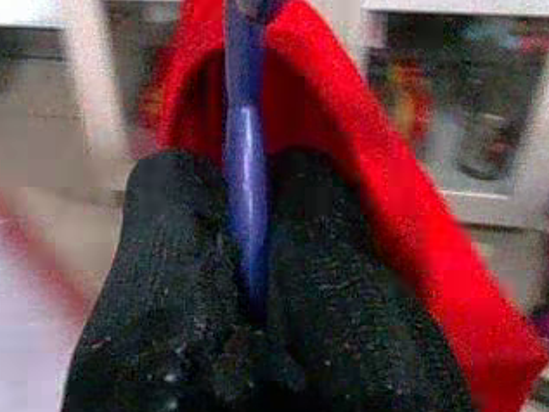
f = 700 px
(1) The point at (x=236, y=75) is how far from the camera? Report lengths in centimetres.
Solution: 7.9
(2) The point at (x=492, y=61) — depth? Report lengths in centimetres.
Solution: 97.0
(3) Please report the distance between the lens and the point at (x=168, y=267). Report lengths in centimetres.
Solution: 6.8
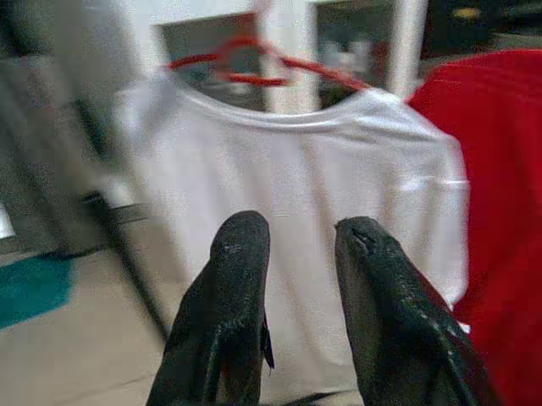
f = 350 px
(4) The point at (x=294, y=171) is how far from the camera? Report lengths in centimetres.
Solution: 35.4
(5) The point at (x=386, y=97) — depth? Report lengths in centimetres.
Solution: 27.6
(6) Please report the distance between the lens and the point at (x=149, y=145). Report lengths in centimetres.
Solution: 41.6
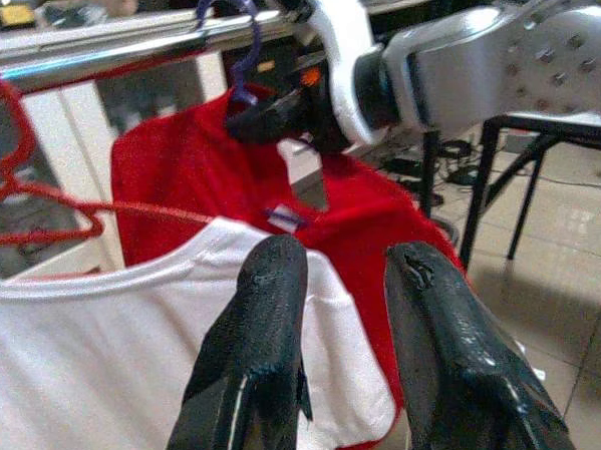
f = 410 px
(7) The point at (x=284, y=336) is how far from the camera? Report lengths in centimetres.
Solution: 6.7
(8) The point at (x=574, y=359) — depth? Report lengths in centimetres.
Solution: 98.1
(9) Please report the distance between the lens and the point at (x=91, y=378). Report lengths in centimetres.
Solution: 30.8
